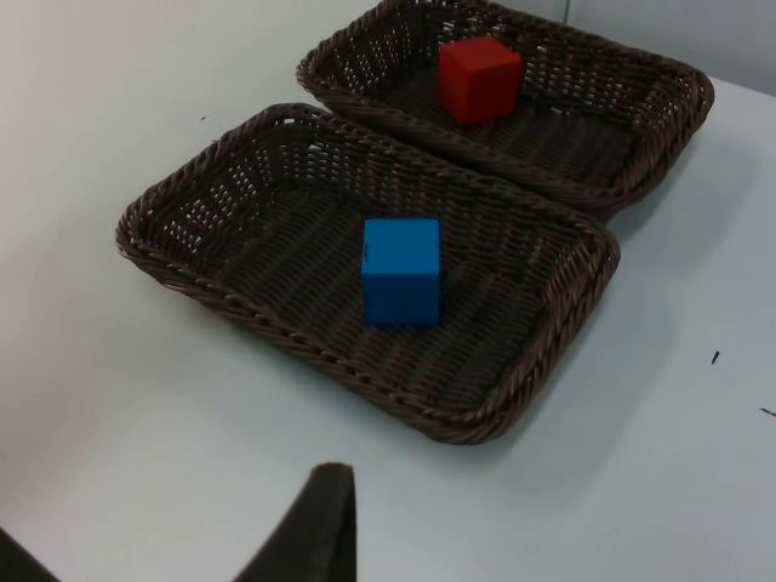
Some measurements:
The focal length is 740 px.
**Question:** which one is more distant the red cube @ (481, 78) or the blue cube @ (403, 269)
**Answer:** the red cube

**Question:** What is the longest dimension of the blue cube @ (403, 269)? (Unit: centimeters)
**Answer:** 7.1 cm

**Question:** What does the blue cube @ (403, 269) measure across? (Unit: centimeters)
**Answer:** 4.9 cm

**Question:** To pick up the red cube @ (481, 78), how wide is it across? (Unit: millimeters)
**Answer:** 68 mm

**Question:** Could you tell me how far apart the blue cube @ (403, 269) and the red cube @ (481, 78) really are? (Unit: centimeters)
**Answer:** 21.9 cm

